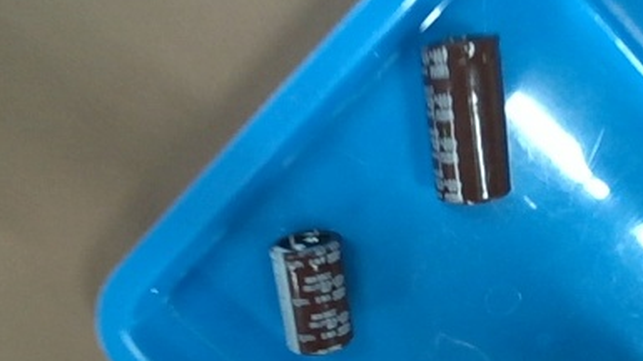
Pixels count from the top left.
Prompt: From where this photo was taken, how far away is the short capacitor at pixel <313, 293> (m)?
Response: About 0.263 m.

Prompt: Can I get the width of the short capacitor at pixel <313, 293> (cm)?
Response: About 2.8 cm.

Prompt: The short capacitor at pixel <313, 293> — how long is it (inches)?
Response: About 2.0 in.

